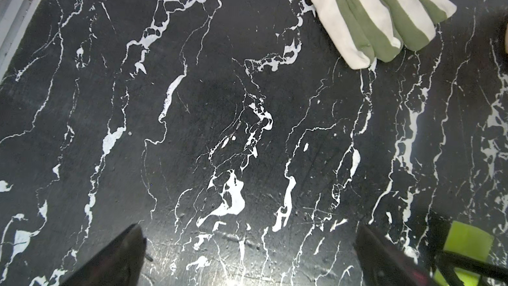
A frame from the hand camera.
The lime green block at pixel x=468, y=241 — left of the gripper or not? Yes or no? No
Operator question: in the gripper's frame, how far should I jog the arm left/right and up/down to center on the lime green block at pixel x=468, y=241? Right by 209 millimeters and down by 111 millimeters
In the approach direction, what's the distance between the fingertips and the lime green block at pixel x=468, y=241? 74 millimeters
